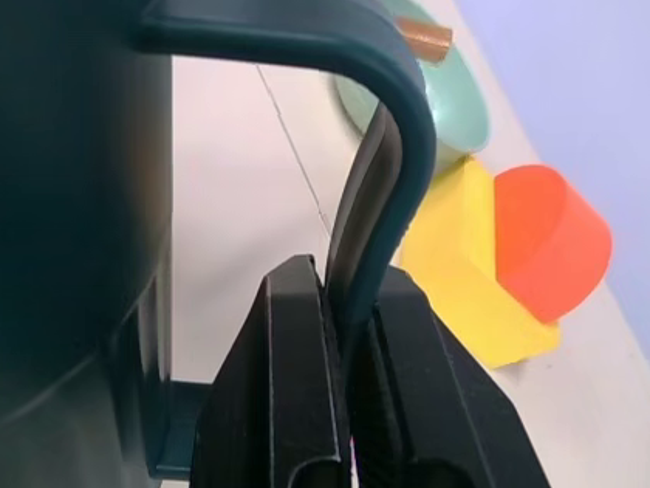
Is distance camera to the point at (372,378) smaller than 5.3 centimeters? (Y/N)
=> N
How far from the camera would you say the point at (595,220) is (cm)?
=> Approx. 37.4 centimeters
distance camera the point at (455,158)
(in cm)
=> Approx. 40.3 centimeters
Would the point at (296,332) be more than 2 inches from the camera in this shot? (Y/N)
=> Y
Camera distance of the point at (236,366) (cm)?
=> Approx. 7.0 centimeters
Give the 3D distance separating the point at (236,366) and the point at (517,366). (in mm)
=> Approx. 399 millimeters
